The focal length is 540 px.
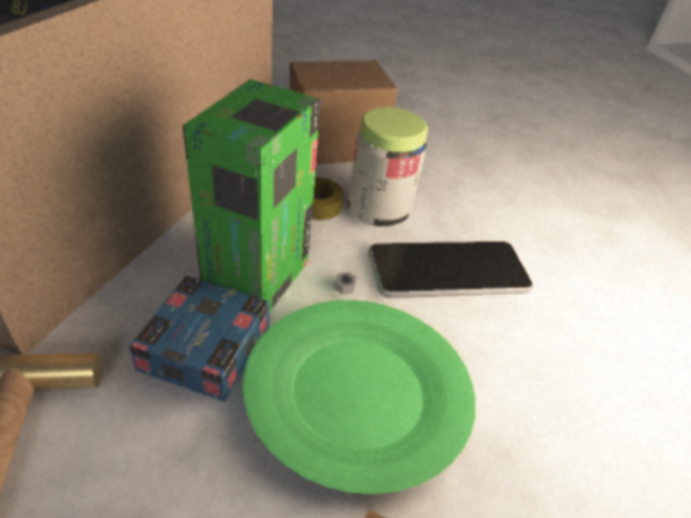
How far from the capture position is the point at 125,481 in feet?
1.14

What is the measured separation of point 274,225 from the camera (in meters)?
0.42

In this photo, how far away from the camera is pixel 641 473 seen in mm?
395

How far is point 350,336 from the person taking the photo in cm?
45.9

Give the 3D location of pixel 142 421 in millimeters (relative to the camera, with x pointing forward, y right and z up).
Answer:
(382, -149, -119)

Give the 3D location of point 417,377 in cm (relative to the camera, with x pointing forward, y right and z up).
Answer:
(43.5, 5.9, -9.6)

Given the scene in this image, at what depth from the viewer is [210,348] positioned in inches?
15.73

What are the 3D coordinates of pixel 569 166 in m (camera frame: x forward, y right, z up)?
(0.730, 0.291, 0.119)

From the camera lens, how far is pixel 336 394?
41.4 centimetres

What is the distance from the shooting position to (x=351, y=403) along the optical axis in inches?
16.09

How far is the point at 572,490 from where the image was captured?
0.38 metres

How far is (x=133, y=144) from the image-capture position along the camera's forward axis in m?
0.46
